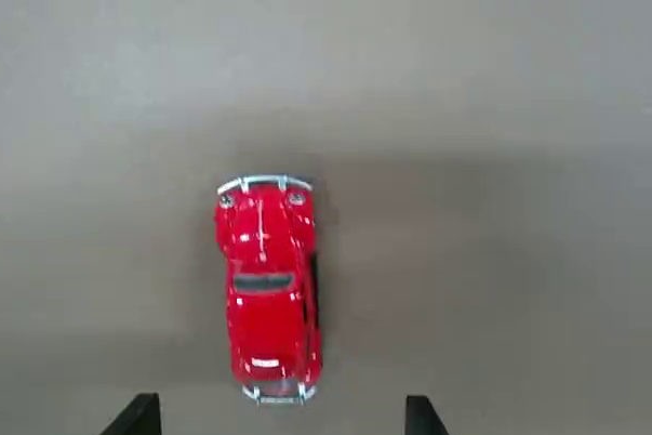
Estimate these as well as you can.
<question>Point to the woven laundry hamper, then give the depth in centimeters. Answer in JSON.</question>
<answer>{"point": null, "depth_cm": null}</answer>
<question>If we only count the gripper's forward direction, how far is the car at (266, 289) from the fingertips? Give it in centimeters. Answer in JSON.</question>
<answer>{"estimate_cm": 3.0}</answer>
